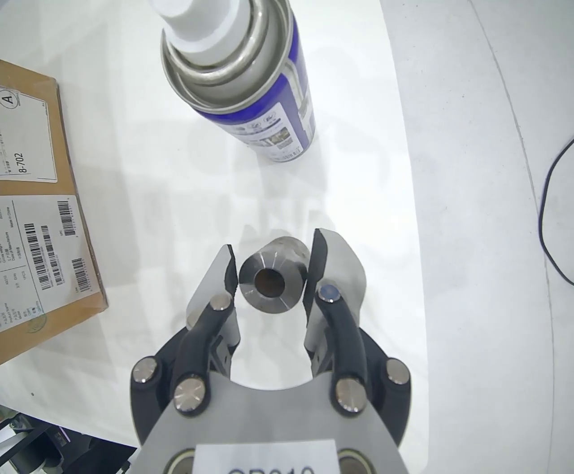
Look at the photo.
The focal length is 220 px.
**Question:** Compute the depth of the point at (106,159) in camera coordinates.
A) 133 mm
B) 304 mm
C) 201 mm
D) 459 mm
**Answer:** C) 201 mm

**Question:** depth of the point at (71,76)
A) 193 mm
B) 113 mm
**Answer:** A) 193 mm

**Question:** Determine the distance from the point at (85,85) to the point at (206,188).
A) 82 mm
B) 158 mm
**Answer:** B) 158 mm

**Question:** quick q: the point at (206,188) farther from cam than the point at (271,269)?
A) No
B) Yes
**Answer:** B) Yes

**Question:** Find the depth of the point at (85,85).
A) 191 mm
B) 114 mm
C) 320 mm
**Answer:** A) 191 mm

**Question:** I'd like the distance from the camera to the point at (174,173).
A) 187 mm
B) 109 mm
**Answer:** A) 187 mm

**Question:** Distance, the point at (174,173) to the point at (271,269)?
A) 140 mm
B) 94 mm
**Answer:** A) 140 mm

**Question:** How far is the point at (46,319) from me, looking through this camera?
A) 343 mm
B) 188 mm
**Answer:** B) 188 mm

